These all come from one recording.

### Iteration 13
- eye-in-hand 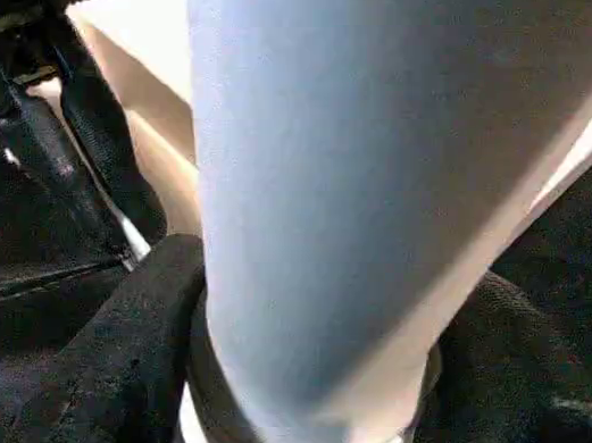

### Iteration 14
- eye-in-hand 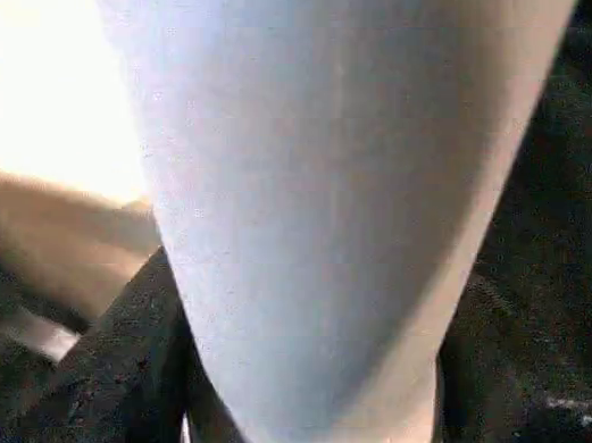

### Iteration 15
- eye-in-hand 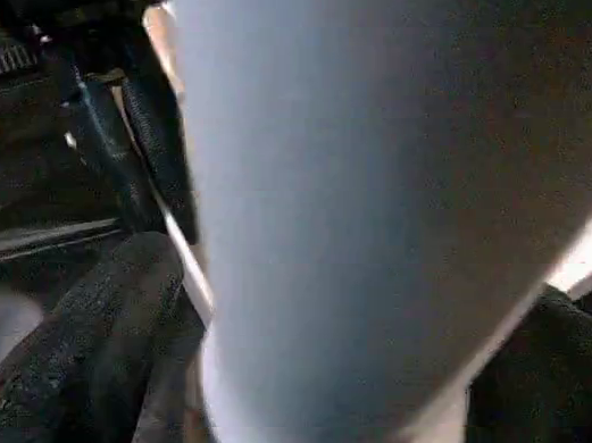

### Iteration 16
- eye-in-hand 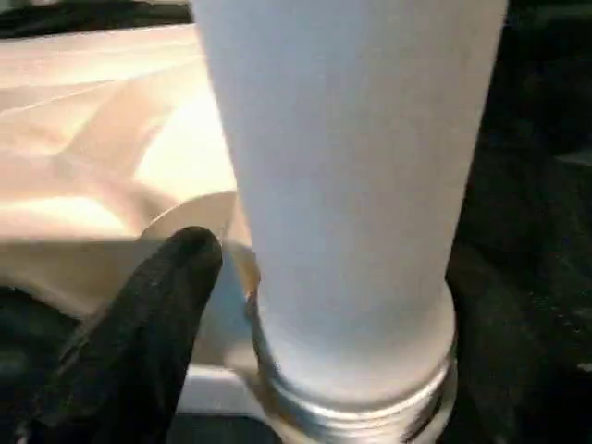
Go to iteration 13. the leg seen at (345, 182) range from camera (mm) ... 46
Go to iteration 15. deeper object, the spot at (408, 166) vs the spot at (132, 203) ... spot at (132, 203)
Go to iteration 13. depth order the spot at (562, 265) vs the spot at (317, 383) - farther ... spot at (562, 265)
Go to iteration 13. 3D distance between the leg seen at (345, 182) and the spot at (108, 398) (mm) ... 44
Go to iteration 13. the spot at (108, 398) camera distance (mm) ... 59
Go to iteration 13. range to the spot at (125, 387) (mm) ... 61
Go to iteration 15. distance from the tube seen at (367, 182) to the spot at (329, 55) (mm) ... 13
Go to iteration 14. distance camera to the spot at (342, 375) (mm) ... 65
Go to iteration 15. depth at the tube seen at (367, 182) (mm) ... 46
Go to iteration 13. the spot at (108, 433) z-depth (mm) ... 56
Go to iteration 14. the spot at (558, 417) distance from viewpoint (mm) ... 61
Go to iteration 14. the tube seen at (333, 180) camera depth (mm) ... 48
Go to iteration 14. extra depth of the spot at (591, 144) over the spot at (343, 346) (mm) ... 171
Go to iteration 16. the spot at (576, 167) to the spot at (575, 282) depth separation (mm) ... 57
